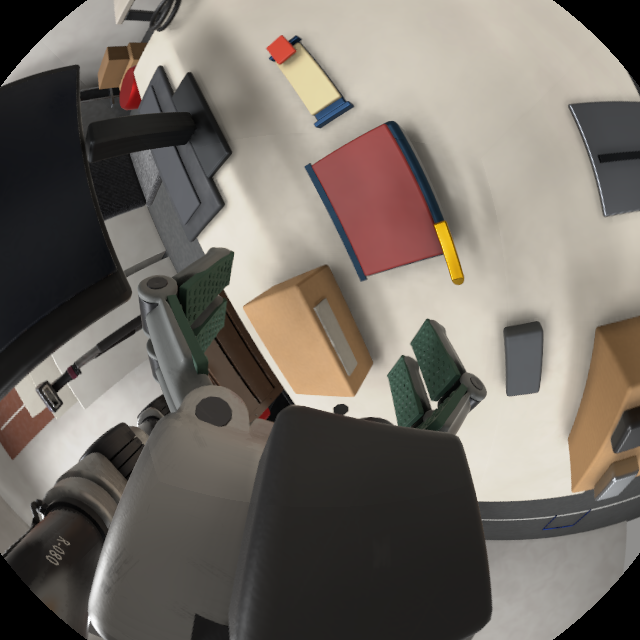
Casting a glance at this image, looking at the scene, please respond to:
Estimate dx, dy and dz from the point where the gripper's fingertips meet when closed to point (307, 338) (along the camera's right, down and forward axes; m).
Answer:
(-0.019, 0.026, 0.210)

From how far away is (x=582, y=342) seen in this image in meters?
0.194

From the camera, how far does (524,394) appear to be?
0.261 m

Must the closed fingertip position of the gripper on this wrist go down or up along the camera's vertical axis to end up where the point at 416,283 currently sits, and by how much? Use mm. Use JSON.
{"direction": "up", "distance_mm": 52}

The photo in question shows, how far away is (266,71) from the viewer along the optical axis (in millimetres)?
223

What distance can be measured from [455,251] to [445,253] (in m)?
0.010

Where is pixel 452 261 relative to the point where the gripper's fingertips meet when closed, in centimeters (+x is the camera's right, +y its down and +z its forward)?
(12.8, -5.8, 6.6)

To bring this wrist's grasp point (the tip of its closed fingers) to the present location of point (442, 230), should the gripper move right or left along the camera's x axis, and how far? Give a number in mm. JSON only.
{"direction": "right", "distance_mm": 114}

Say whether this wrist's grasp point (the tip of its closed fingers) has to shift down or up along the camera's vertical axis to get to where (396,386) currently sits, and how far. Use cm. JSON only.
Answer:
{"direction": "down", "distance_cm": 4.0}

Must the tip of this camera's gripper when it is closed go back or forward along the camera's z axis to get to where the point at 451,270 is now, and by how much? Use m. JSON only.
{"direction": "forward", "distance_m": 0.071}

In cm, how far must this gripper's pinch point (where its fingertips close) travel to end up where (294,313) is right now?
20.0

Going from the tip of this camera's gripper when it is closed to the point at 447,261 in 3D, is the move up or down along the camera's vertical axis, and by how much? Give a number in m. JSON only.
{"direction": "up", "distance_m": 0.058}

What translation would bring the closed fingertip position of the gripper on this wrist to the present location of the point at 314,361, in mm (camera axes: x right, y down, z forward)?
(-9, 63, 229)

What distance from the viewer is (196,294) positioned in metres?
0.086

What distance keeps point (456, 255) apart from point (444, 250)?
0.013m

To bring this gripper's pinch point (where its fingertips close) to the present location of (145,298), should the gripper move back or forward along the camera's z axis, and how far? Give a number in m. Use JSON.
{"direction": "back", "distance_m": 0.069}

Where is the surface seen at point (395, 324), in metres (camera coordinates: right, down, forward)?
(0.119, 0.007, 0.363)

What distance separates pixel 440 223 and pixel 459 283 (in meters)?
0.064

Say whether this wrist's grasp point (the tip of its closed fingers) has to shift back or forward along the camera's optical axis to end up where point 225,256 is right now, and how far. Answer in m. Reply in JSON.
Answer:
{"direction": "back", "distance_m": 0.028}

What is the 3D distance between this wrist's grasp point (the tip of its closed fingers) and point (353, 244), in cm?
16.2
